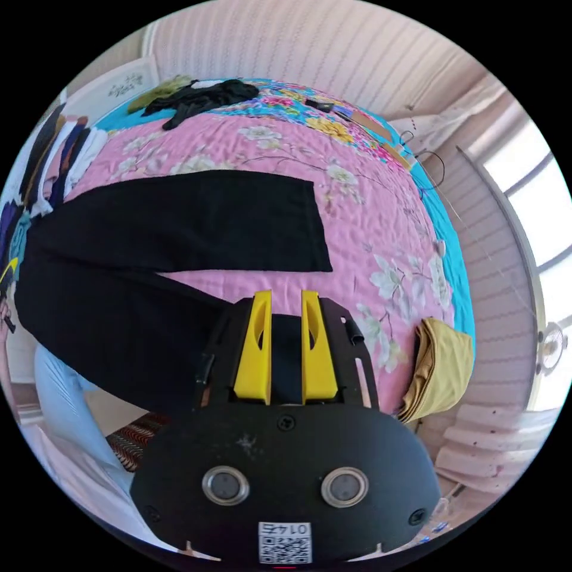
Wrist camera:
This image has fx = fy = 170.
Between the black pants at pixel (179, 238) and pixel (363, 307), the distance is 333 mm.
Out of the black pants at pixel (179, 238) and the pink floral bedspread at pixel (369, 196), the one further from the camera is the pink floral bedspread.
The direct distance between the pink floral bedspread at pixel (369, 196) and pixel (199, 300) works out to 455 mm.
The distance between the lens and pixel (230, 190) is 276 mm.
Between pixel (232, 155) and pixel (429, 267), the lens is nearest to pixel (232, 155).
